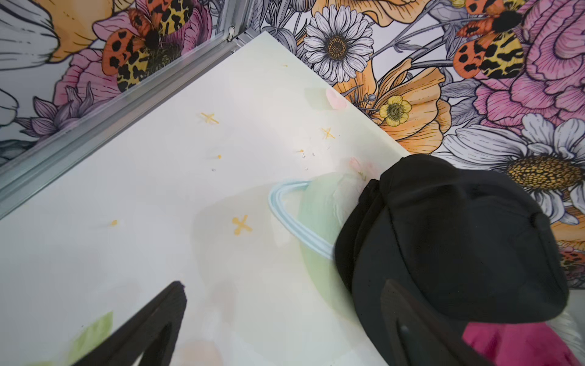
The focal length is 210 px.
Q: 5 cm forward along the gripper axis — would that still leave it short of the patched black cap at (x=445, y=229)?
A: yes
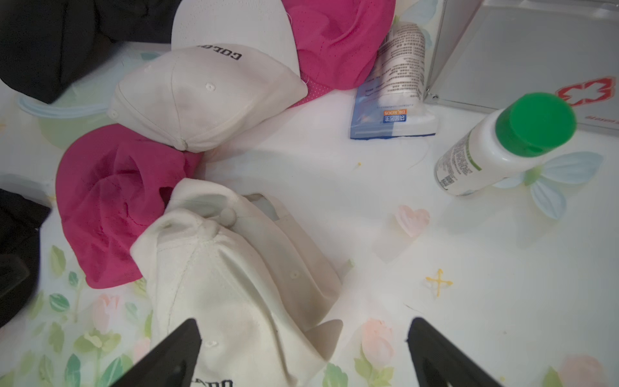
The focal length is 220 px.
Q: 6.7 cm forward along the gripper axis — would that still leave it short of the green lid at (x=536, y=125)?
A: yes
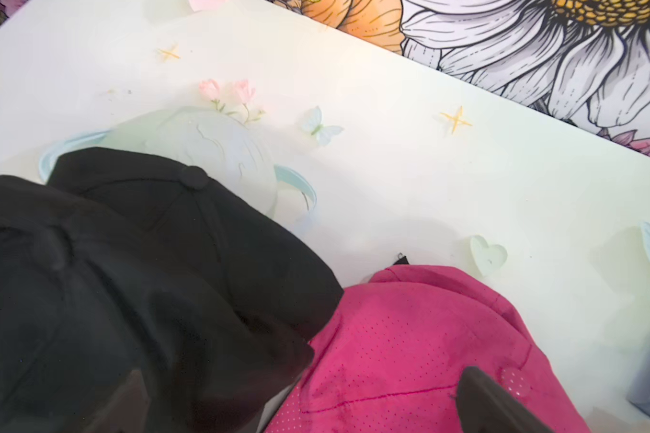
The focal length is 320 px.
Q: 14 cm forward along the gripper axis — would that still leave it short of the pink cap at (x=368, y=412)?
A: no
